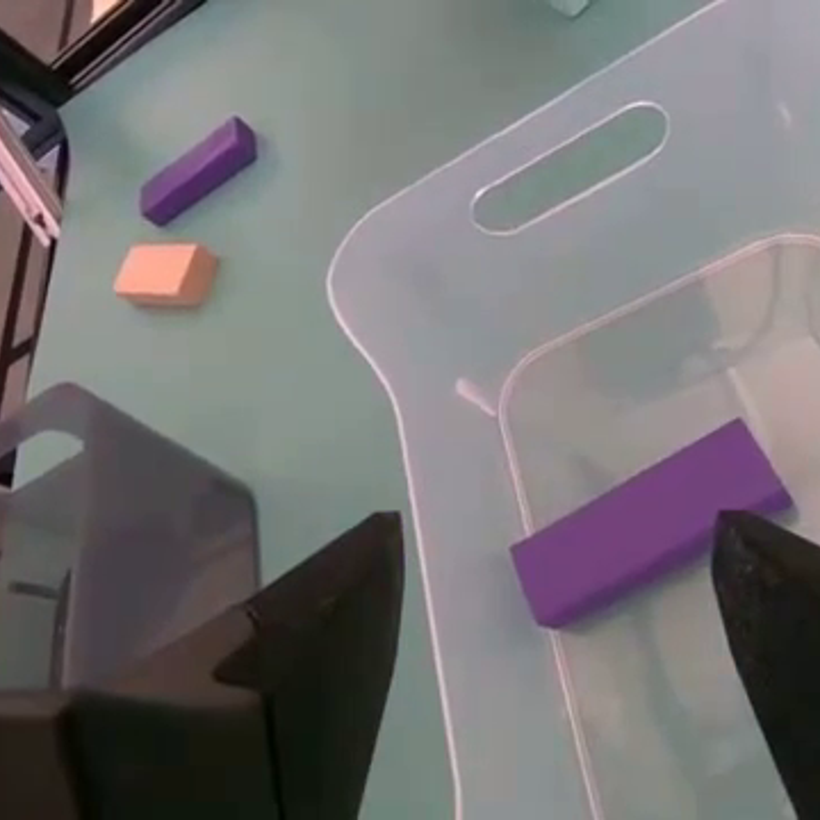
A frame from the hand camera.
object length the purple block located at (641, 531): 7.4cm
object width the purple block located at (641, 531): 2.6cm
